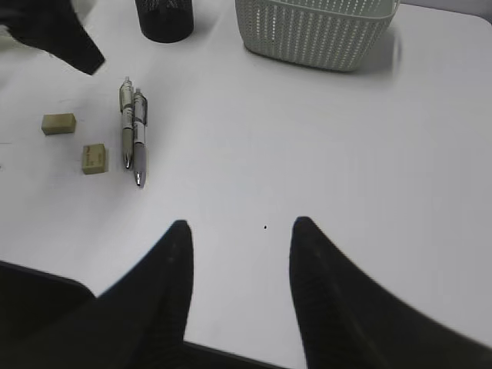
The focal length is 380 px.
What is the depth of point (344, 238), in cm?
35.5
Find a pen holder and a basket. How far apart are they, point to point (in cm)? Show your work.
Pen holder: pixel (166, 19), depth ~ 49.6 cm
Basket: pixel (318, 34), depth ~ 45.4 cm
Offset across the image ~ 19.4 cm
Depth offset = 49.6 - 45.4 = 4.2 cm
Straight-line distance = sqrt(offset across the image**2 + depth offset**2) = sqrt(19.4**2 + 4.2**2) = 19.8 cm
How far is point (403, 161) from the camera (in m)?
0.412
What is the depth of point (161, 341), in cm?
7.6
